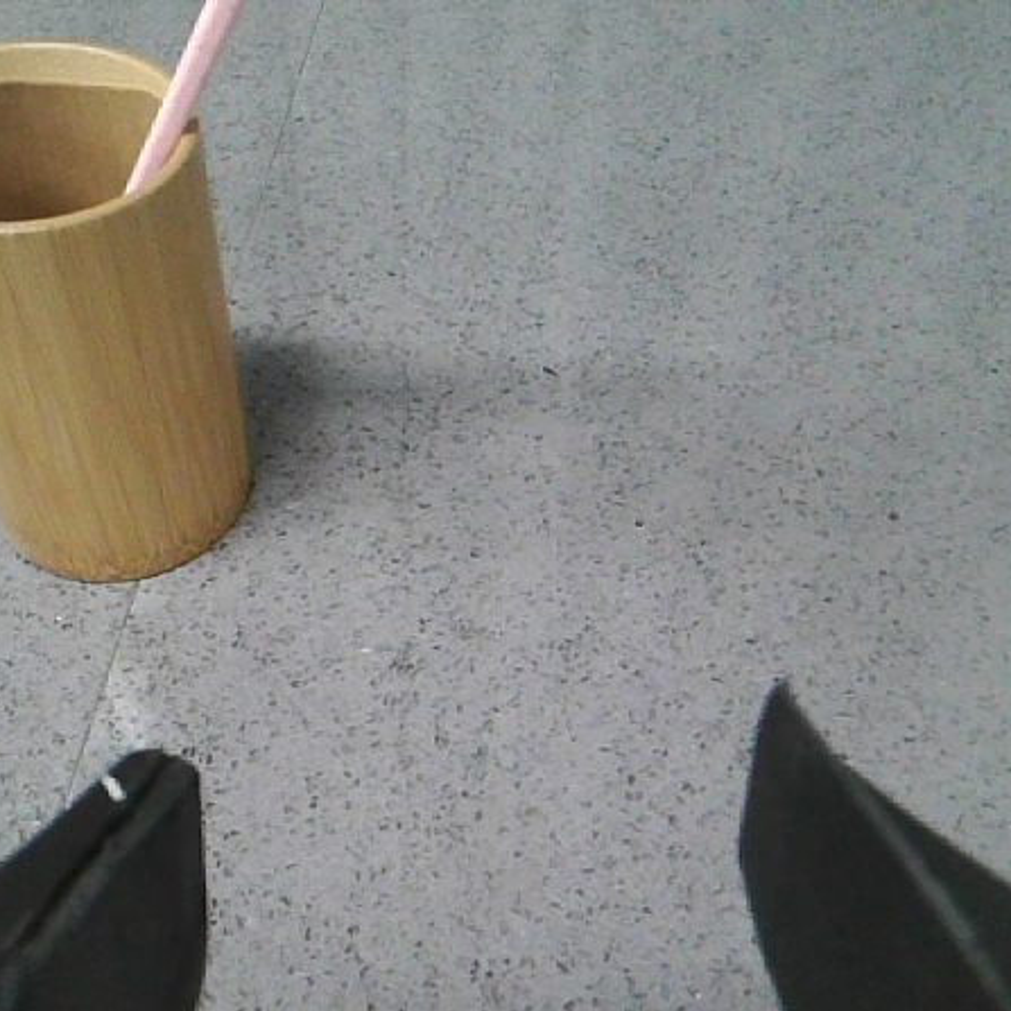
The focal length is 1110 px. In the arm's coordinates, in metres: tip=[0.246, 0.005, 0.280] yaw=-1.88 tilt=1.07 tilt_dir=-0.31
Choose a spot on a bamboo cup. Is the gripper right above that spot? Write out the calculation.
Bamboo cup: at (66, 320)
Where the gripper would land: below the picture
Offset right in the picture ≈ -0.092 m
Offset up in the picture ≈ 0.154 m
Picture right, in the arm's axes = (cos(yaw), sin(yaw)) = (cos(-1.88), sin(-1.88)) = (-0.304, -0.953)
Picture up, in the arm's axes = (-sin(yaw), cos(yaw)) = (0.953, -0.304)
Move = offset right · picture right + offset up · picture up = -0.092 · (-0.304, -0.953) + 0.154 · (0.953, -0.304) = (0.175, 0.041) m
Goal = tip + move = (0.246, 0.005) + (0.175, 0.041) = (0.421, 0.046) m
Distance to move = √(0.175² + 0.041²) = 0.180 m
Lined up (within 0.02 m)? 0.180 ≥ 0.02, so no
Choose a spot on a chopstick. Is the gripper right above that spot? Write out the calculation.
Chopstick: at (182, 93)
Where the gripper would land: below the picture
Offset right in the picture ≈ -0.063 m
Offset up in the picture ≈ 0.192 m
Picture right, in the arm's axes = (cos(yaw), sin(yaw)) = (cos(-1.88), sin(-1.88)) = (-0.304, -0.953)
Picture up, in the arm's axes = (-sin(yaw), cos(yaw)) = (0.953, -0.304)
Move = offset right · picture right + offset up · picture up = -0.063 · (-0.304, -0.953) + 0.192 · (0.953, -0.304) = (0.202, 0.002) m
Goal = tip + move = (0.246, 0.005) + (0.202, 0.002) = (0.448, 0.007) m
Distance to move = √(0.202² + 0.002²) = 0.202 m
Lined up (within 0.02 m)? 0.202 ≥ 0.02, so no
